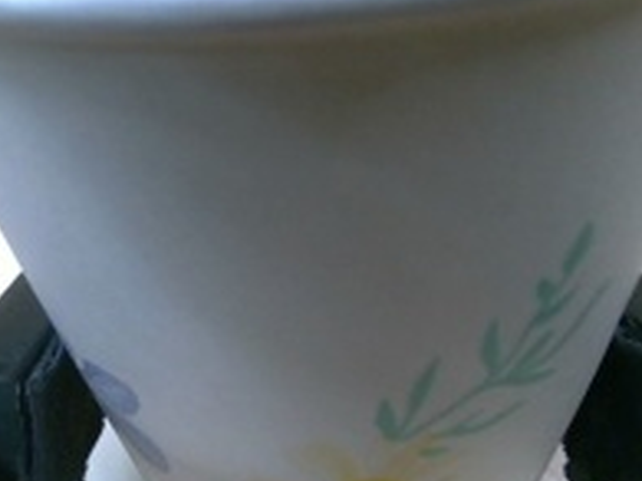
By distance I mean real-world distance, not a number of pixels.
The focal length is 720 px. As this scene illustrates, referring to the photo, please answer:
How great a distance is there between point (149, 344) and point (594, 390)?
0.184 feet

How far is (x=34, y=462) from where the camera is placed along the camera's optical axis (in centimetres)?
6.8

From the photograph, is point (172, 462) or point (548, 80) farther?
point (172, 462)

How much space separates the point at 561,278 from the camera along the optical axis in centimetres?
5.2

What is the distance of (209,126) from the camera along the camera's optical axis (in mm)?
38

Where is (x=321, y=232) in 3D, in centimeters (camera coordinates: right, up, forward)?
(0.0, 0.1, 4.4)

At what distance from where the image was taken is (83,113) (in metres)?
0.04

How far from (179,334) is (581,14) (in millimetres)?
33

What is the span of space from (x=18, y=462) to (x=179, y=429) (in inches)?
0.73

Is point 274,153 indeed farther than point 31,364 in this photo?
No

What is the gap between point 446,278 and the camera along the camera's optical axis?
48mm

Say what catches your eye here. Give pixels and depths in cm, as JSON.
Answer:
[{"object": "flower-printed cup", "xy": [304, 219], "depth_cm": 4.3}]

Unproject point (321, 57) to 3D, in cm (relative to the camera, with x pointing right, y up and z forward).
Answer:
(0.0, 0.9, 3.5)

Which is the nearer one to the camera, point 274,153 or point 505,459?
point 274,153

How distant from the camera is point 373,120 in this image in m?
0.04

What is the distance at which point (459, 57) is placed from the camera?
0.120ft

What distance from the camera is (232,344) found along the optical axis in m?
0.05
